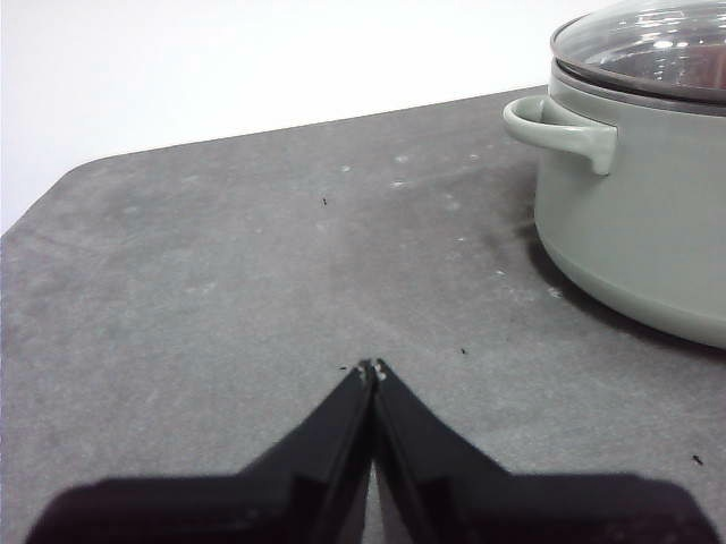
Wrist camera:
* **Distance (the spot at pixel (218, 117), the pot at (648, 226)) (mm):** 609
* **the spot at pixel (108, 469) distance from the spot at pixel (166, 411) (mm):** 41
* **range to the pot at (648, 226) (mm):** 259
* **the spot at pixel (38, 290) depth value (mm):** 437
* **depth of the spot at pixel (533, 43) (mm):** 738
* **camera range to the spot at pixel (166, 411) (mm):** 302
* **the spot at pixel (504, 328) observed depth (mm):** 327
